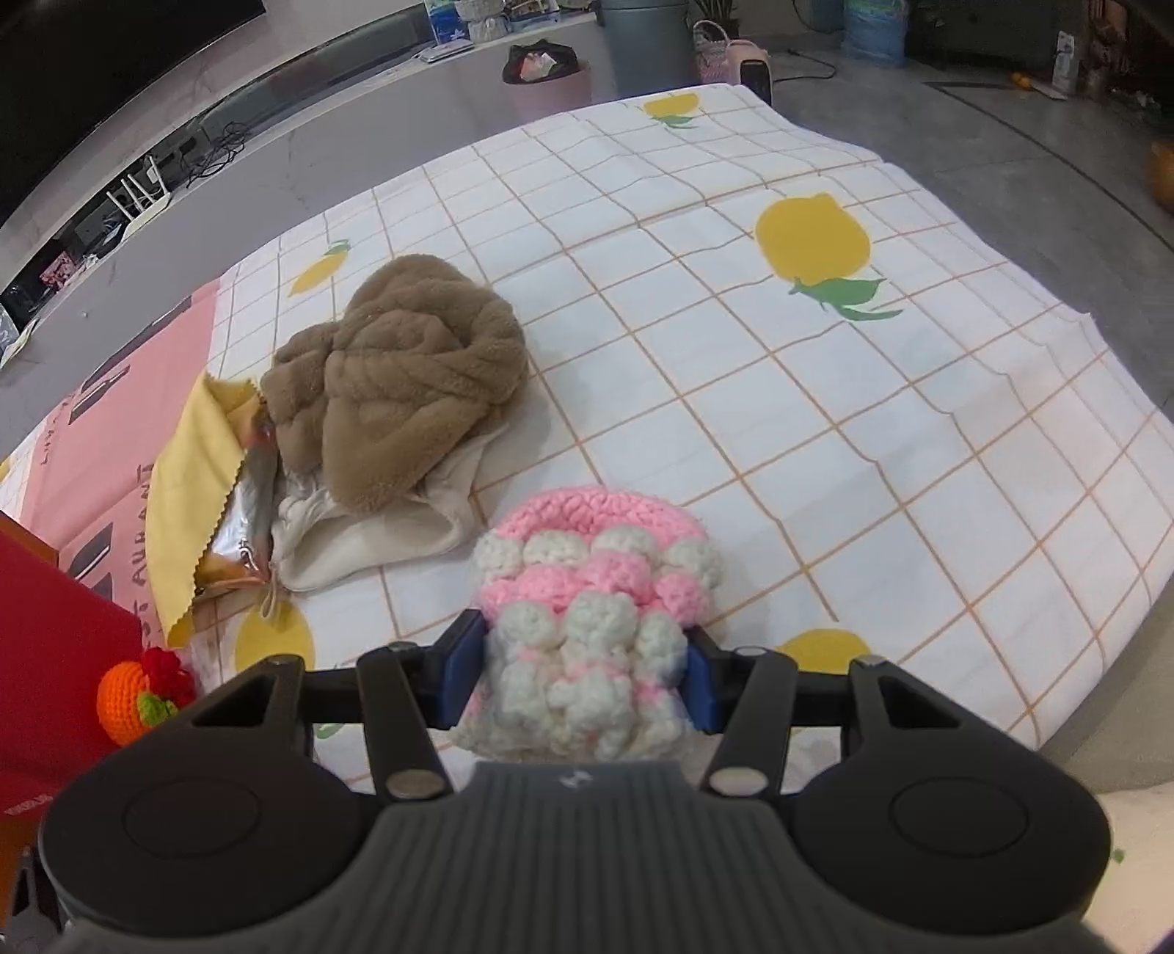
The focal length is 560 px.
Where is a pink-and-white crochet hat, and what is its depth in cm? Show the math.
Position in the image: (593, 581)
Edges: (485, 615), (685, 638)
Apparent size = sqrt((685 - 485)**2 + (638 - 615)**2) = 201 px
Real size ~ 4.5 cm
Depth = focal length * real size / apparent size = 560 * 4.5 / 201 = 12.5 cm
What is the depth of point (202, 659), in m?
0.21
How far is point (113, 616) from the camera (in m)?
0.20
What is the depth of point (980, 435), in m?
0.19
